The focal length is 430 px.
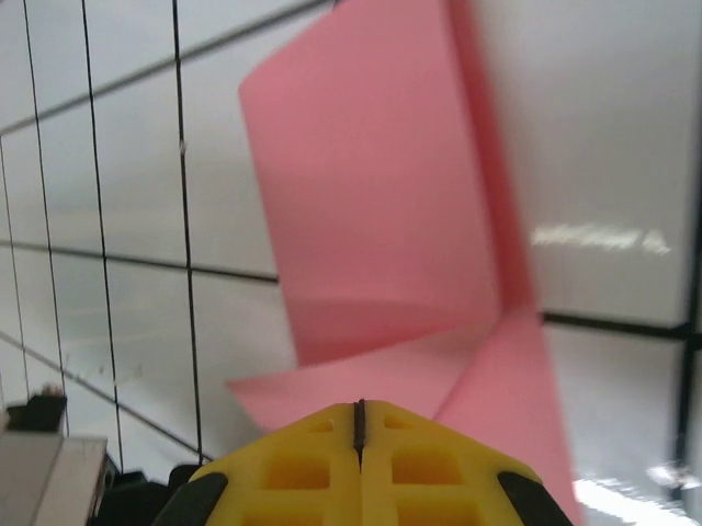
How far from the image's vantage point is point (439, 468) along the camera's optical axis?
7.0 centimetres

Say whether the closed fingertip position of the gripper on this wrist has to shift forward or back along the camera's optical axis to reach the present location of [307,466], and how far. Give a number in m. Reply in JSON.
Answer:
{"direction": "back", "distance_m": 0.022}

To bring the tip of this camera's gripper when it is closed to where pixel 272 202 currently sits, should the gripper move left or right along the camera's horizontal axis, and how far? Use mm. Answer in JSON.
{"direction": "left", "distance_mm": 33}

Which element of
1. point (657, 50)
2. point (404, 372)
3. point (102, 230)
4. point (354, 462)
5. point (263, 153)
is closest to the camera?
point (354, 462)

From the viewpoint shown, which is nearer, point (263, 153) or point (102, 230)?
point (263, 153)

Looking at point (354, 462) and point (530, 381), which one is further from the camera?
point (530, 381)

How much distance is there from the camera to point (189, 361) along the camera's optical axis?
0.227m

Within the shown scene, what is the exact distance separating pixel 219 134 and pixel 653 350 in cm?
17.5

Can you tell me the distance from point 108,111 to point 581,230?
0.263 m

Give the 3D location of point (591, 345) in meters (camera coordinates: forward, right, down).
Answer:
(0.108, 0.061, 0.020)

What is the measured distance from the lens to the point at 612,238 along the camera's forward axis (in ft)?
0.336

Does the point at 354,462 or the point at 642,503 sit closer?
the point at 354,462

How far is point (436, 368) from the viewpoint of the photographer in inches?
5.34

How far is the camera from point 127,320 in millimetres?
268

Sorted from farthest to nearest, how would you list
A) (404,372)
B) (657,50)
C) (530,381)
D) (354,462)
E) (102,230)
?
(102,230)
(404,372)
(530,381)
(657,50)
(354,462)

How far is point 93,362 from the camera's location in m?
0.309

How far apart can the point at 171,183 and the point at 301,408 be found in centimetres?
13.0

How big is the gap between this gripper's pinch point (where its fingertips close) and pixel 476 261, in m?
0.058

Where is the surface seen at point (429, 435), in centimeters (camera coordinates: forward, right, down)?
(7.4, 1.3, 2.9)

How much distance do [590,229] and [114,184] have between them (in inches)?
10.05

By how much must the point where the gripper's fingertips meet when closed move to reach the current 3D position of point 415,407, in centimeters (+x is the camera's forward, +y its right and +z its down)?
(4.9, 1.9, 1.1)

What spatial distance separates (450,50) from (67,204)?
0.296m

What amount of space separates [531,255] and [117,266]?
0.806 ft

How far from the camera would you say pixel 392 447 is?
70 millimetres

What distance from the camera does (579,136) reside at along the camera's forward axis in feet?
0.343

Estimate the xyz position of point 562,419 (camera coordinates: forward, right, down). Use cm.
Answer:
(11.4, 5.6, 4.0)

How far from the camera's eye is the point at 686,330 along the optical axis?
3.77 inches
